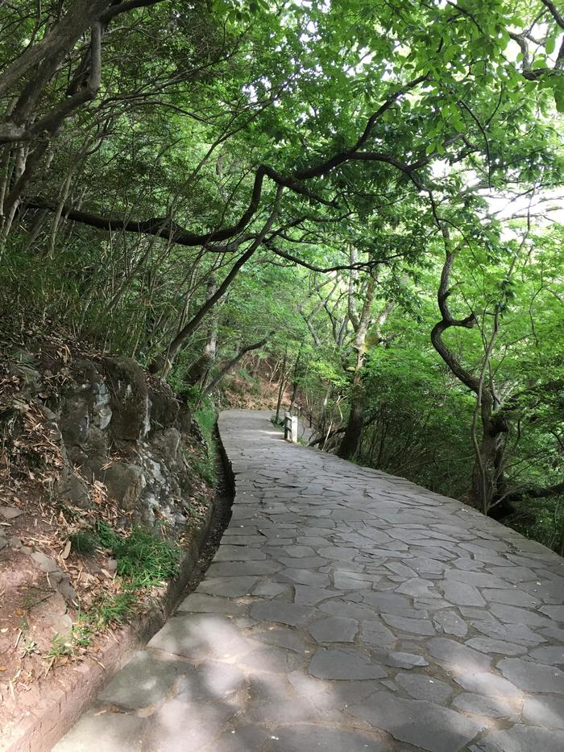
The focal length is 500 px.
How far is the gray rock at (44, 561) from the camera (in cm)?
293.6
